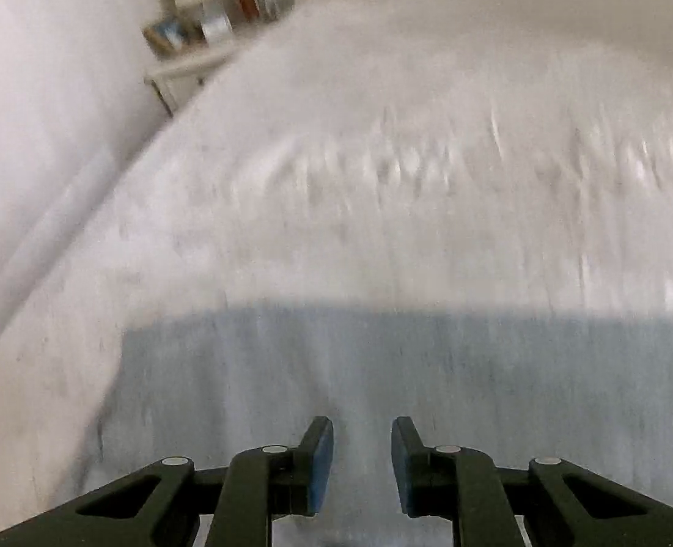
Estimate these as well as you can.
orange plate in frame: False
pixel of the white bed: (430,174)
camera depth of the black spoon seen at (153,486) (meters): No black spoon visible
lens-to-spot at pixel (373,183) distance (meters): 0.559
